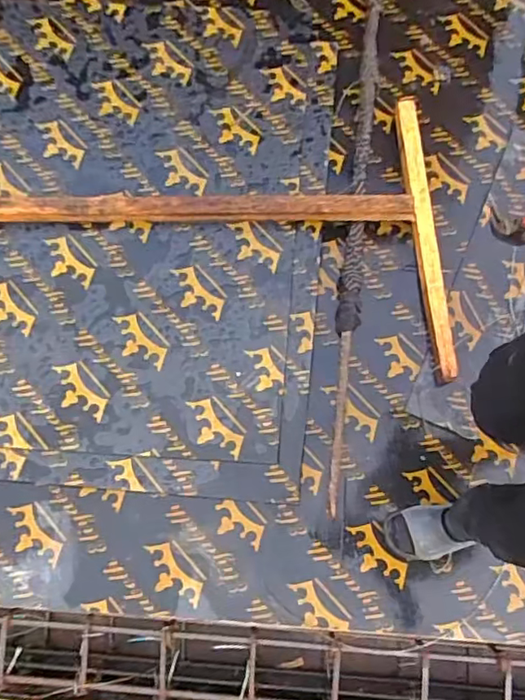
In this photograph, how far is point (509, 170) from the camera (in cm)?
150.5

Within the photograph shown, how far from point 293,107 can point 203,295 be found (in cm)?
56.4

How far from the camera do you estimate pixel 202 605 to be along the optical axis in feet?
4.01

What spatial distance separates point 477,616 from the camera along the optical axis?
115.2cm

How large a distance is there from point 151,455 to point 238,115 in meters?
0.91

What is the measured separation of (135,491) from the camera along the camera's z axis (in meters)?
1.30

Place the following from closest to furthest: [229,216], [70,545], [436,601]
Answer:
[436,601] < [70,545] < [229,216]

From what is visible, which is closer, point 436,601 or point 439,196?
point 436,601

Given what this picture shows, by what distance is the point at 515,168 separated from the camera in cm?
150.3

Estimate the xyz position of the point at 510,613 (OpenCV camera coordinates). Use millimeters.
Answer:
(539, 574, 1142)

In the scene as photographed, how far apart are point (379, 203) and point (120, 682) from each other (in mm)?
1258

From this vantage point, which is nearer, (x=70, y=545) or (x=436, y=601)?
(x=436, y=601)

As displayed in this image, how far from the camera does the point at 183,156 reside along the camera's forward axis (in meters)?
1.56

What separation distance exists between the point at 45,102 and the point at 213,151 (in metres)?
0.49

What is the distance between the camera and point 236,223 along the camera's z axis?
4.852 feet

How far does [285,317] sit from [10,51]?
1092 millimetres

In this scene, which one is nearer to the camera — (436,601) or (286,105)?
(436,601)

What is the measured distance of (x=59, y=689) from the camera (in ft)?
4.06

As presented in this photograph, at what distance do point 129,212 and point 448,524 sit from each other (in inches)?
41.45

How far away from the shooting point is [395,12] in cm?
168.3

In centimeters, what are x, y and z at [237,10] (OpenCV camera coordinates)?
(-5.6, -92.0, 172.0)

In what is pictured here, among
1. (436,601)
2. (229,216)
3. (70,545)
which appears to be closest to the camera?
(436,601)

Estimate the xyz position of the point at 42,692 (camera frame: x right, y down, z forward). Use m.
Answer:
(-0.473, 0.753, 1.228)
